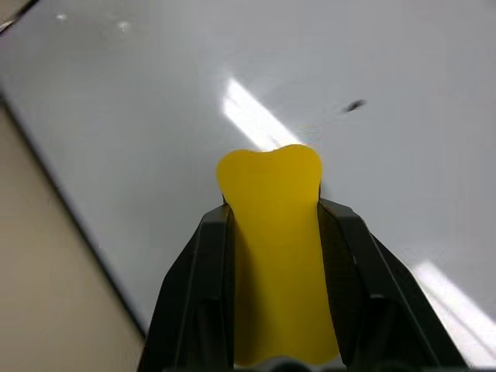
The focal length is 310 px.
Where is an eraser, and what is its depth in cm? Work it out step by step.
Position in the image: (272, 179)
Endpoints: (267, 152), (285, 355)
Size in pixels = sqrt((285 - 267)^2 + (355 - 152)^2) = 204 px
True size: about 6.1 cm
Depth = focal length * true size / size in pixels = 310 * 6.1 / 204 = 9.3 cm
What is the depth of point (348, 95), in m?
0.14
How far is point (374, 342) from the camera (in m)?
0.07
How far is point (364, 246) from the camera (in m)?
0.07
